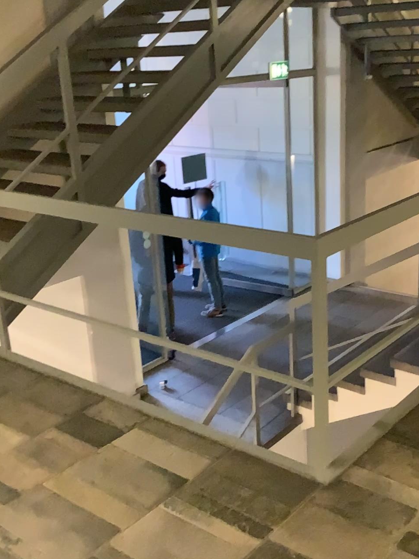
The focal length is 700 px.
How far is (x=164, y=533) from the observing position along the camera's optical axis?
2.30 m

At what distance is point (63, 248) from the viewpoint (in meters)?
4.14

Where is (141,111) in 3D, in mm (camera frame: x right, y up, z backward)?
(-430, 1070, -4433)

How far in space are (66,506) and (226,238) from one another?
3.61 feet

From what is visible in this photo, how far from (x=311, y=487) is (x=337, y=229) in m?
0.92

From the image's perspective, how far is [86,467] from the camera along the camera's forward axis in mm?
2688

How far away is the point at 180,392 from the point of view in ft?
10.6

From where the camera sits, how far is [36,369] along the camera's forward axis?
3.54 metres

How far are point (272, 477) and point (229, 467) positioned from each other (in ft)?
0.57

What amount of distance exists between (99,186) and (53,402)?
1435 mm

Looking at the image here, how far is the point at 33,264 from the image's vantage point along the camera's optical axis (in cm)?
402

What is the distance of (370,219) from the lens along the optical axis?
2604 mm

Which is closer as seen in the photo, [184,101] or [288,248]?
[288,248]

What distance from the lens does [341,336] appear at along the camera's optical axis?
2750 millimetres

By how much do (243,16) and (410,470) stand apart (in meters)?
3.33

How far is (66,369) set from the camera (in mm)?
3530

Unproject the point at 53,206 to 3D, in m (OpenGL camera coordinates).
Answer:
(-0.68, 0.32, -3.06)

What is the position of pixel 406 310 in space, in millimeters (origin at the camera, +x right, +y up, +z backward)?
(851, -135, -2966)

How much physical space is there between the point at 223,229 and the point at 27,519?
4.02 feet
